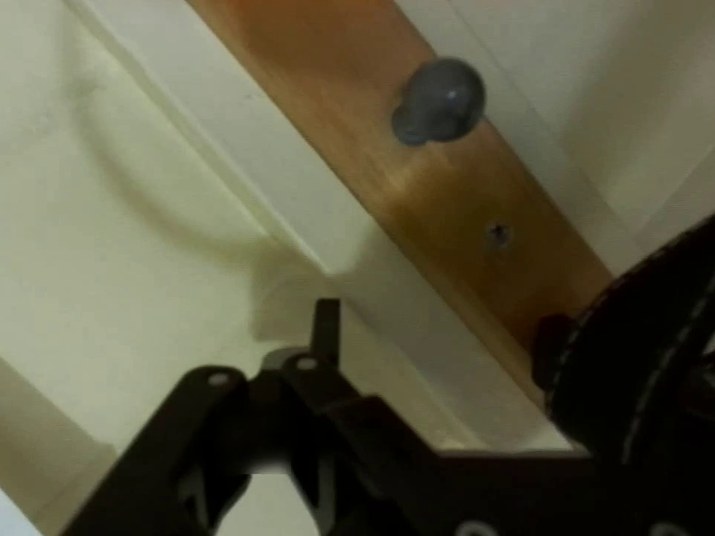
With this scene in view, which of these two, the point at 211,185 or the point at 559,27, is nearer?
the point at 211,185

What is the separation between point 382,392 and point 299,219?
2.68 inches

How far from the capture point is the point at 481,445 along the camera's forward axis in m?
0.173

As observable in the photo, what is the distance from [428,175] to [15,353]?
132 millimetres

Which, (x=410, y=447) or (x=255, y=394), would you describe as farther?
(x=255, y=394)

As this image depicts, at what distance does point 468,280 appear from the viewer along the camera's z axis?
6.28 inches

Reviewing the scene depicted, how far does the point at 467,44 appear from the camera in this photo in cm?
17.9

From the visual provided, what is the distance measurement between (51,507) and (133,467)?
97 millimetres

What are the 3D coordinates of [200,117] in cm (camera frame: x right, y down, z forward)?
(-4.5, -4.3, 15.4)

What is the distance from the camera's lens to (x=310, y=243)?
0.161 meters

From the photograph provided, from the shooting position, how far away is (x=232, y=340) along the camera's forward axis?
0.175m

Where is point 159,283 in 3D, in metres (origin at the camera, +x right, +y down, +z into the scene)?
(-0.063, 0.005, 0.170)

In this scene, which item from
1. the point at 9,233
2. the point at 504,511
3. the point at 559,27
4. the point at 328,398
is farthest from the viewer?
the point at 559,27

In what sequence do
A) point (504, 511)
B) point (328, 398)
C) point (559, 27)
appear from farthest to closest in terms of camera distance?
point (559, 27)
point (328, 398)
point (504, 511)

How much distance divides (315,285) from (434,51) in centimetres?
8.1

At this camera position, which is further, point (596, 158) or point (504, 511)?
point (596, 158)

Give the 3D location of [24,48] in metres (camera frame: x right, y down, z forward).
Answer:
(-0.100, -0.066, 0.161)

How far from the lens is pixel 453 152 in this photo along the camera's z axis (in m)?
0.158

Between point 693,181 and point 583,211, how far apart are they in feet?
0.276

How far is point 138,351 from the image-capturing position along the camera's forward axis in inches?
6.59

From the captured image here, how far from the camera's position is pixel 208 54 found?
6.07 inches

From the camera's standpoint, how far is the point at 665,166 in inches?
9.13

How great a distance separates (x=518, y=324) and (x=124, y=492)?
0.117 meters
